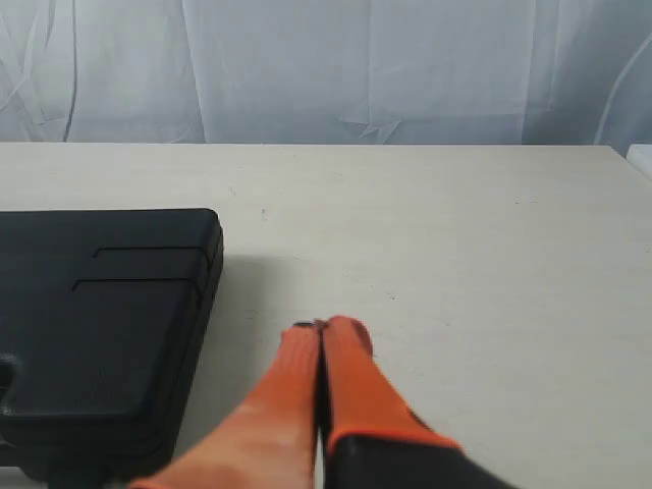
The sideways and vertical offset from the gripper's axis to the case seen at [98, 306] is 14 centimetres to the left and 9 centimetres down.
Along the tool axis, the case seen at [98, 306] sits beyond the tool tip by 18 centimetres.
